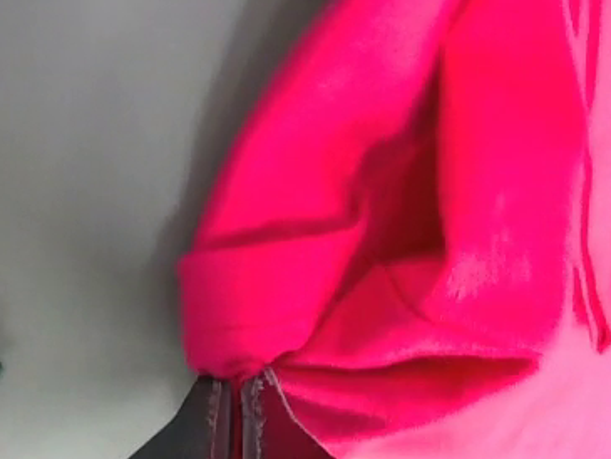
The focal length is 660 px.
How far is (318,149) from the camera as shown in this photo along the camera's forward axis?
141 mm

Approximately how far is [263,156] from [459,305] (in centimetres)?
5.6

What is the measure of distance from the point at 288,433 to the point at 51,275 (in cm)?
5.8

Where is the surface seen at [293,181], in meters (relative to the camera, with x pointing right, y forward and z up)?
(-0.003, 0.140, 0.010)

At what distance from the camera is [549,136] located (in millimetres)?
156

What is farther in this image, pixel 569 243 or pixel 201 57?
pixel 569 243

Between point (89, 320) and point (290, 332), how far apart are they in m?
0.043

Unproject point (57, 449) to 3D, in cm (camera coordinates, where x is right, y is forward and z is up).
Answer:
(-5.6, 13.8, -4.9)

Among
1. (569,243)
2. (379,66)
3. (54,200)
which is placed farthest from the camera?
(569,243)

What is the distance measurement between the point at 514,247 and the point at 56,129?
0.338 ft

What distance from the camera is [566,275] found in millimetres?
162

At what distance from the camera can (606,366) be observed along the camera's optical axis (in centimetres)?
23.0

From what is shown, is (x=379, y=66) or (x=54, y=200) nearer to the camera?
(x=54, y=200)

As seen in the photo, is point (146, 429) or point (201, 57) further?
point (146, 429)

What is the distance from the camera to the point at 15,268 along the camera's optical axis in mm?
119

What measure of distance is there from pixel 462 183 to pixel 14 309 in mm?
99

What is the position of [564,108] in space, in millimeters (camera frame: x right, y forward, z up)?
(58, 157, 27)

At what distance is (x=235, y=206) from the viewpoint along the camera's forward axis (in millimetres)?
135

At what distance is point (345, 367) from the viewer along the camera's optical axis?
0.496ft

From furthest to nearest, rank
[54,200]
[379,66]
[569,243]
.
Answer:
[569,243] → [379,66] → [54,200]

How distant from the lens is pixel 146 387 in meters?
0.145

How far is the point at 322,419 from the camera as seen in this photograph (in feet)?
0.502

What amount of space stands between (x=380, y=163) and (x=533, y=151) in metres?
0.035
